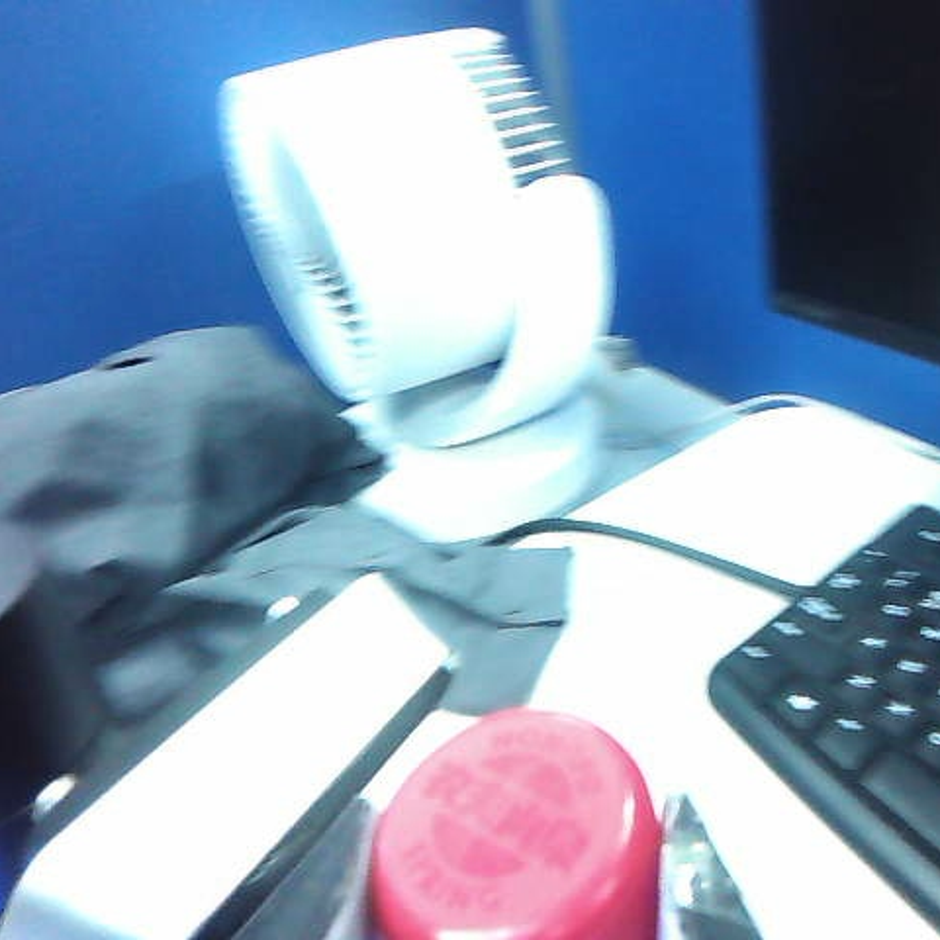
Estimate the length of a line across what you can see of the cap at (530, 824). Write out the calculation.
Physical size ≈ 2.8 cm
Edge pixels: (376, 824), (658, 824)
Apparent size = 658 - 376 = 282 px
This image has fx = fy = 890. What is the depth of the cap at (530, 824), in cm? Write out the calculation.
Depth = focal length * physical size / apparent size = 890 * 2.8 / 282 = 8.8 cm
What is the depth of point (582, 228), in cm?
49.2
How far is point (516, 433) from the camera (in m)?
0.589
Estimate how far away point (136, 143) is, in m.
0.553
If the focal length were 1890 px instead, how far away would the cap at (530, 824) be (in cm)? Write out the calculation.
Depth = focal length * physical size / apparent size = 1890 * 2.8 / 282 = 18.8 cm
